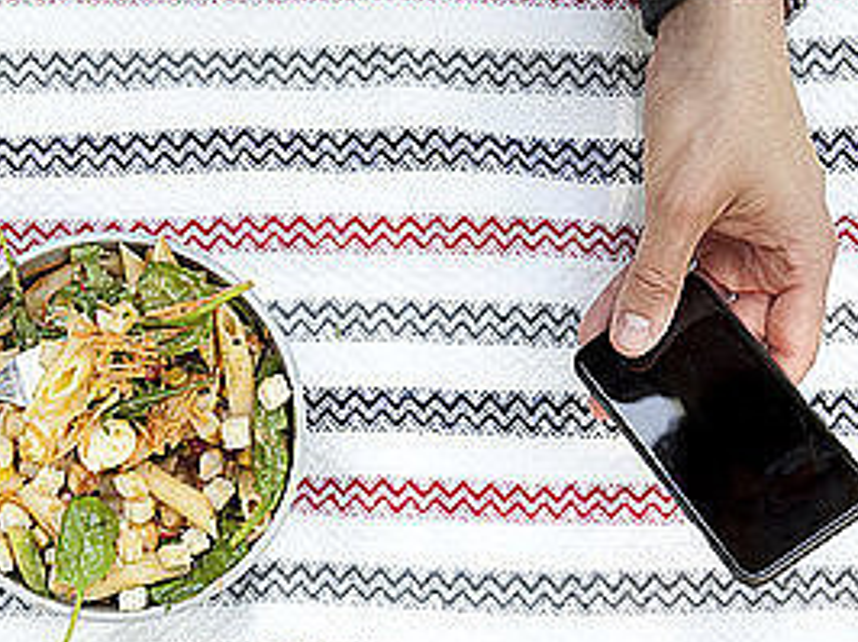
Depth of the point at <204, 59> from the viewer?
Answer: 129 centimeters.
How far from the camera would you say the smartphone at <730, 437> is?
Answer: 122 centimeters.
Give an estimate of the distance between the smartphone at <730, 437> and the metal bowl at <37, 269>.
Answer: 32 centimeters.
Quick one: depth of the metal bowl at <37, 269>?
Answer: 122 centimeters.
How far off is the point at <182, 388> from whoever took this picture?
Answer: 120 centimeters.
